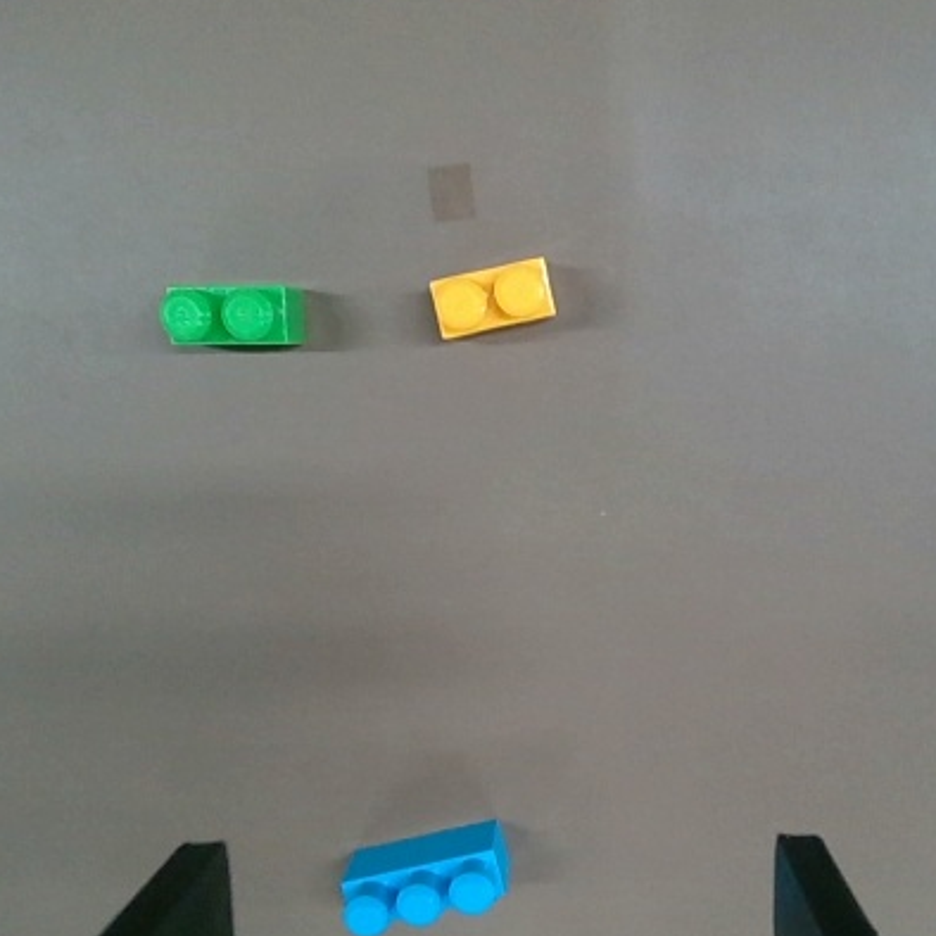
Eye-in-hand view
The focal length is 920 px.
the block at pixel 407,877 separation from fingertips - 417 millimetres.
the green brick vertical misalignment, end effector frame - Up: 132 millimetres.
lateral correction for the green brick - Left: 177 millimetres.
